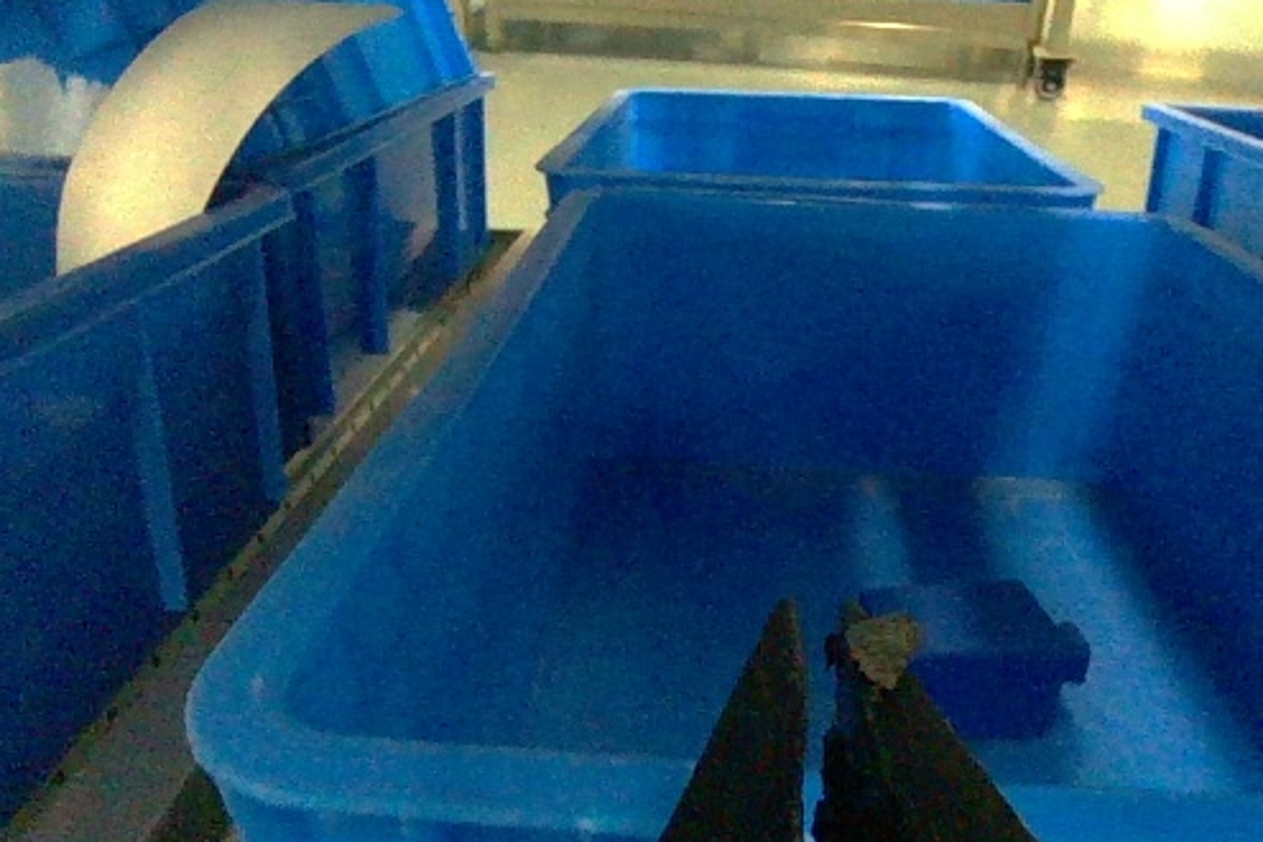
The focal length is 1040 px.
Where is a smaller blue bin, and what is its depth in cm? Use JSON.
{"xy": [815, 144], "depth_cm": 96.8}
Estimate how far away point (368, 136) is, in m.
0.643
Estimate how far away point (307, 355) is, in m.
0.588
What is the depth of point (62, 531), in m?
0.361
